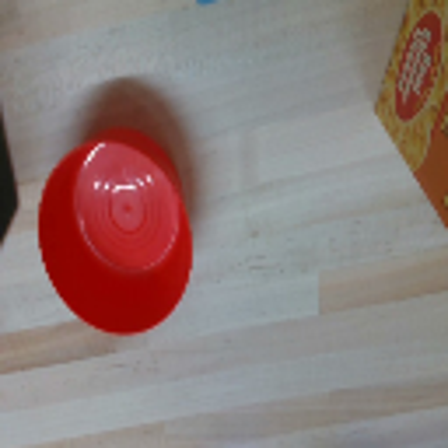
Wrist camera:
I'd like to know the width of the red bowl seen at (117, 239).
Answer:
~107 millimetres
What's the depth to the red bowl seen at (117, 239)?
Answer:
~350 millimetres
